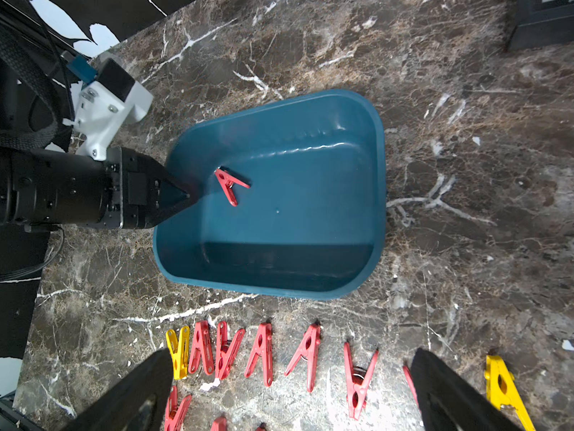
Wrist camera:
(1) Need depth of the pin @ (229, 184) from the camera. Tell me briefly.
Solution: From the lens, the pin @ (229, 184) is about 12.3 in away.
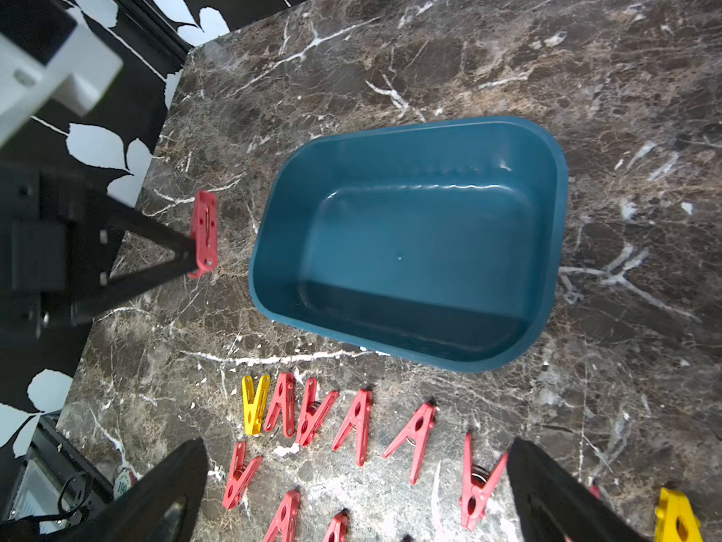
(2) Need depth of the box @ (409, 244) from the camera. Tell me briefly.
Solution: From the lens, the box @ (409, 244) is about 11.4 in away.
